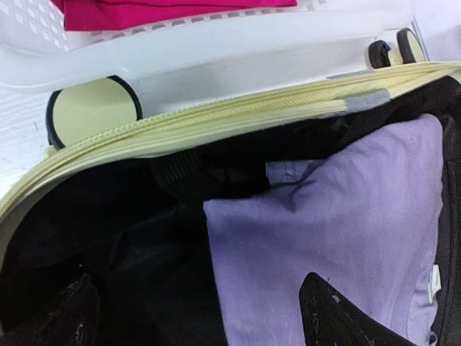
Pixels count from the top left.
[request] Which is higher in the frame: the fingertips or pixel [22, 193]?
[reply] pixel [22, 193]
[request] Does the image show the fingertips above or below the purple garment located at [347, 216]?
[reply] below
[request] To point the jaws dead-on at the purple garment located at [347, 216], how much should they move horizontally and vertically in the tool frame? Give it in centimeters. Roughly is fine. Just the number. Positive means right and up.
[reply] (10, -2)
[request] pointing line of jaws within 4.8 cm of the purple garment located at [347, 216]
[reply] no
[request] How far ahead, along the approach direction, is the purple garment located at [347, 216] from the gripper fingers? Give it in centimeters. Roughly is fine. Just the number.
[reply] 6
